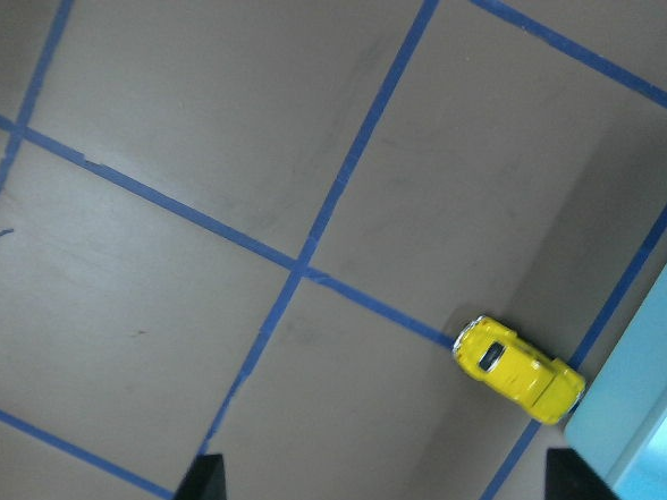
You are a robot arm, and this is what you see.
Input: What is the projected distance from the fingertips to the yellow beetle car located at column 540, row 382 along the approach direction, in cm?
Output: Estimated 24 cm.
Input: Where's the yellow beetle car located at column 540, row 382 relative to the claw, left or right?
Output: Easy: right.
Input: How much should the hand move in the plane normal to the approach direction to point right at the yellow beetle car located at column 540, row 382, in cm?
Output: It's 14 cm right and 5 cm down in the gripper's frame.
